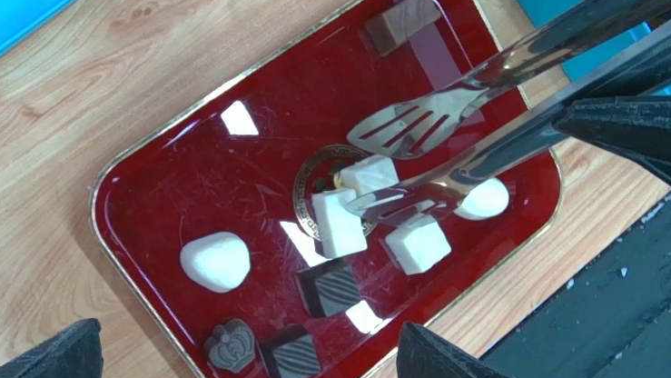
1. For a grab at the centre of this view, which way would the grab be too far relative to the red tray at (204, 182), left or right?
right
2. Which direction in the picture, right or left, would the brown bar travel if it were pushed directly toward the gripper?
left
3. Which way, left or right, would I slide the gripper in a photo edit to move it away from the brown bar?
left
